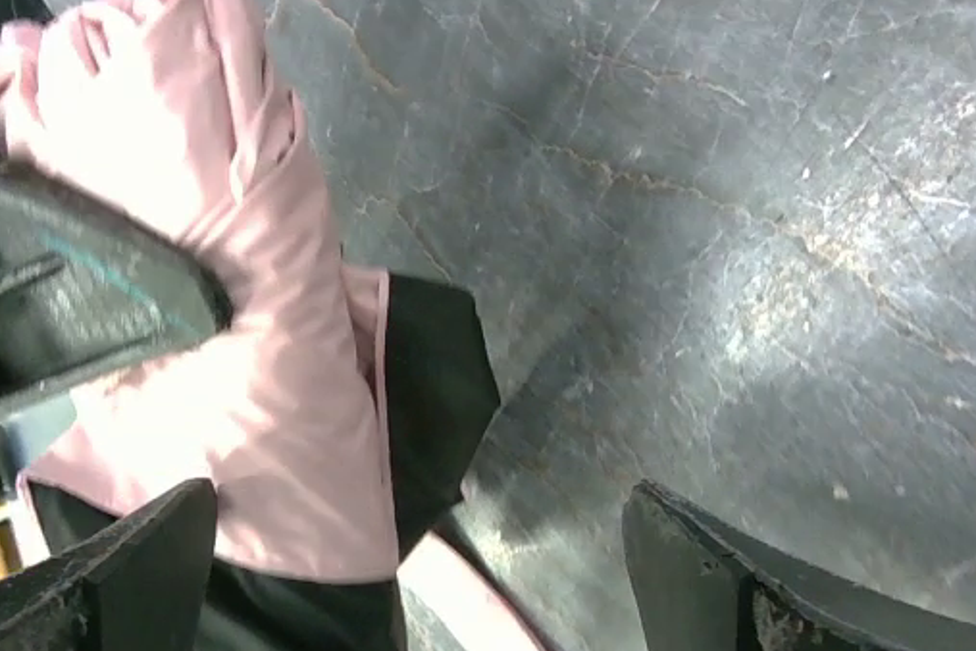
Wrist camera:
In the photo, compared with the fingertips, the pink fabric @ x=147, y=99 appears higher.
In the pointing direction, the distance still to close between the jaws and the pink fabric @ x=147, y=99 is 4.1 cm.
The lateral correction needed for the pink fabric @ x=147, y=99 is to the left.
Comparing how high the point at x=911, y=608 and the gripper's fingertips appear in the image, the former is lower.
